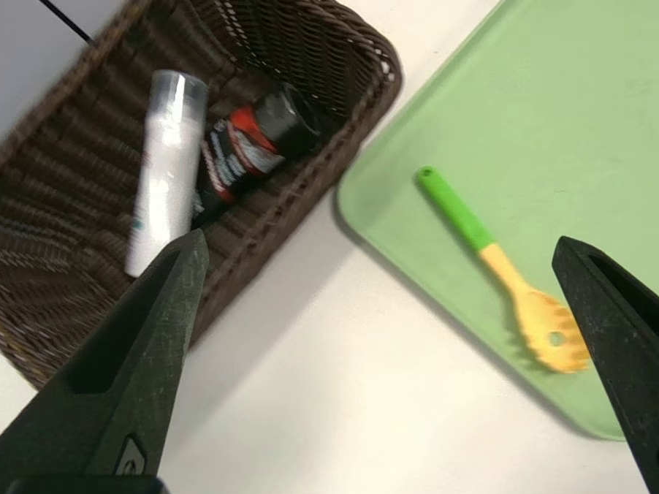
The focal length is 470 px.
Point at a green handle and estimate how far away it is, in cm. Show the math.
Position in the image: (468, 225)
Edge pixels: (421, 169), (485, 246)
Size in the image = sqrt((485 - 421)**2 + (246 - 169)**2) = 100 px
True size ~ 7.6 cm
Depth = focal length * true size / size in the image = 470 * 7.6 / 100 = 35.7 cm
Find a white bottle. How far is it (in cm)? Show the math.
Position in the image: (179, 92)
Edge pixels: (140, 172), (195, 179)
Size in the image = sqrt((195 - 140)**2 + (179 - 172)**2) = 55 px
True size ~ 3.9 cm
Depth = focal length * true size / size in the image = 470 * 3.9 / 55 = 33.3 cm
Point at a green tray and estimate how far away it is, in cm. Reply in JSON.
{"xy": [608, 121], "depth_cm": 33.8}
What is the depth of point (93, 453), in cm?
6.4
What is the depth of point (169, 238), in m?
0.338
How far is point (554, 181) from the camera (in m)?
0.337
